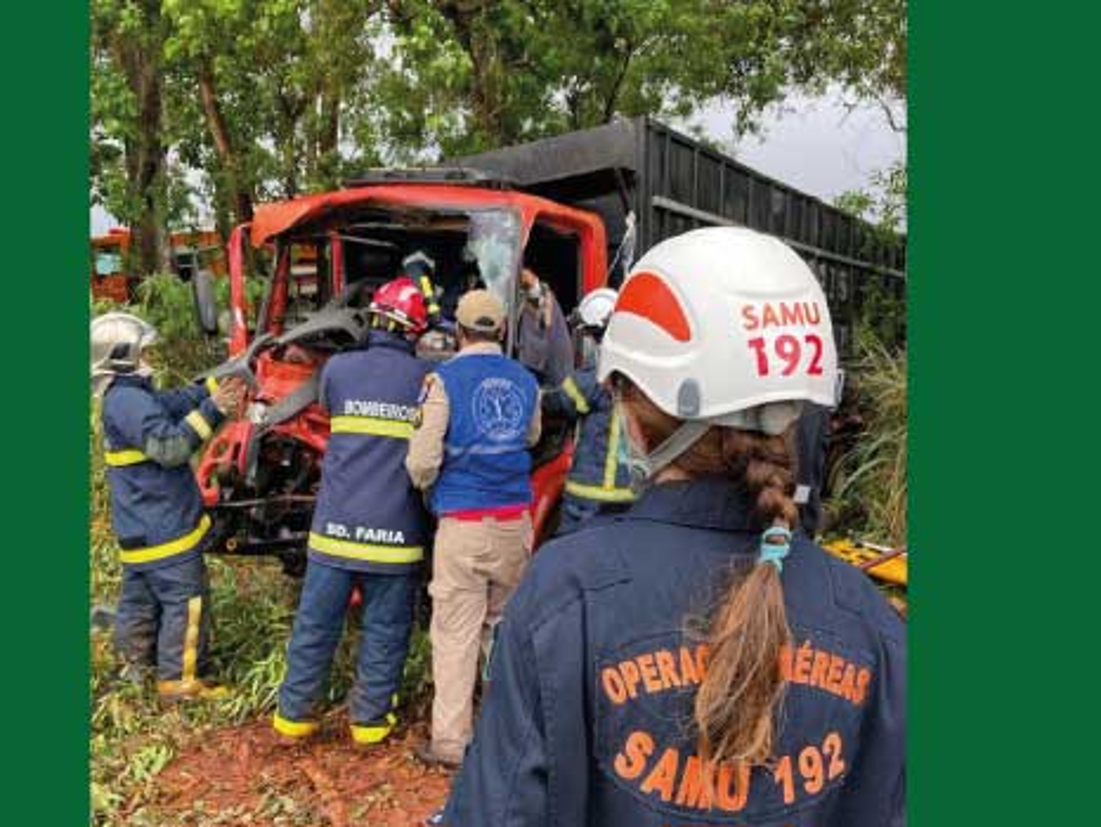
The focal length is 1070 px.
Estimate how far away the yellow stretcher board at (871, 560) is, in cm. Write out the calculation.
Endpoints: (825, 546), (907, 560)
Physical size ≈ 36.7 cm
Apparent size = √((907 − 825)² + (560 − 546)²) = 83 px
Distance from the camera = focal length × physical size / apparent size = 1070 × 36.7 / 83 = 473.1 cm
